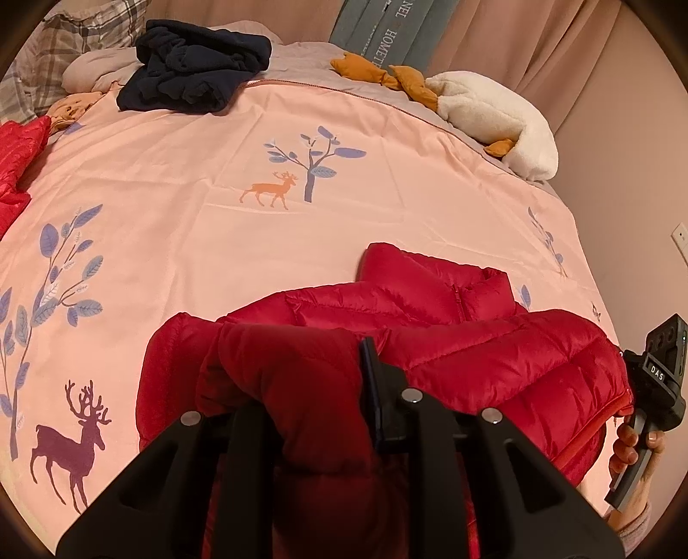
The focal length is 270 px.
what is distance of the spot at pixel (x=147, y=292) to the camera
175 millimeters
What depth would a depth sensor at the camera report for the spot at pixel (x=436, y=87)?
567 millimeters
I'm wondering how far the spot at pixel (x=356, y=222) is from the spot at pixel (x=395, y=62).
1106 millimeters
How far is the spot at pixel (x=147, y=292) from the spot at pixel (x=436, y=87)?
800 millimeters
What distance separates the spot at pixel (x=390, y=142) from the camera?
478 millimeters
